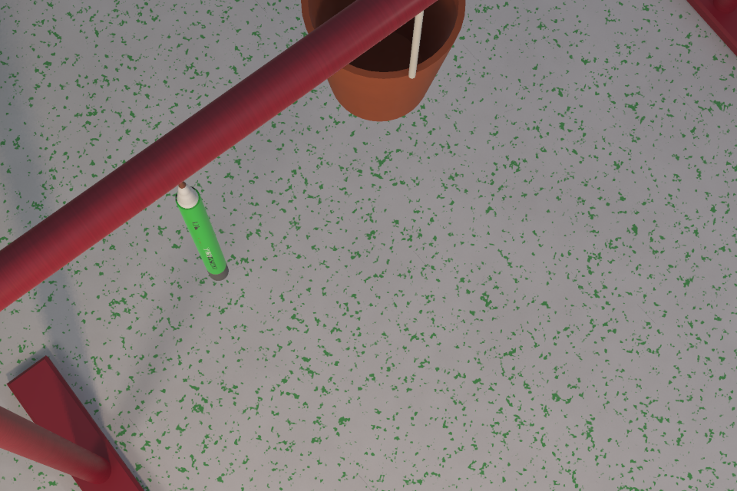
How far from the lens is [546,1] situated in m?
0.903

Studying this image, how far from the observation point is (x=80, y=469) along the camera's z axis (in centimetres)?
72.7

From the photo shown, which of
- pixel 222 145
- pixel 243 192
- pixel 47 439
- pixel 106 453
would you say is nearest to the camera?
pixel 222 145

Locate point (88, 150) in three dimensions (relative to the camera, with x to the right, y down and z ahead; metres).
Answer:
(-0.187, -0.063, 0.871)

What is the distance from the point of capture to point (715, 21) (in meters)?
0.889

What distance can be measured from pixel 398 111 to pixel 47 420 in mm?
340

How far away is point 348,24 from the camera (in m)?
0.451

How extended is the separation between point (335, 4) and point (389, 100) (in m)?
0.052

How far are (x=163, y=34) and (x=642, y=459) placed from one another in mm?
425

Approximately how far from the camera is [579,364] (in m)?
0.839

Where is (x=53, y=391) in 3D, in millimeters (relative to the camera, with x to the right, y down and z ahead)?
(-198, 92, 818)

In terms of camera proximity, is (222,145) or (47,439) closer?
(222,145)

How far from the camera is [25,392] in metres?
0.818

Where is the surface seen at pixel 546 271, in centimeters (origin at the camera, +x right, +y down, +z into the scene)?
(11.7, 1.7, 85.4)

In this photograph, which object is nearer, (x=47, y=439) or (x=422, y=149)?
(x=47, y=439)

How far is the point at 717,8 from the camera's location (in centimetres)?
88.8

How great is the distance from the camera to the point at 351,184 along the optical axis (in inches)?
34.16

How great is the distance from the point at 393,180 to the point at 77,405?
0.251 metres

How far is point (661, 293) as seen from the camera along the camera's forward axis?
33.54 inches

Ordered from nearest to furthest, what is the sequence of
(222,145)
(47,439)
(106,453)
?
1. (222,145)
2. (47,439)
3. (106,453)

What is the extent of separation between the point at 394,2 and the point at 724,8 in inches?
19.41

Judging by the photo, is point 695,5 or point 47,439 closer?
point 47,439

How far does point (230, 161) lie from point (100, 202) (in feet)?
1.440
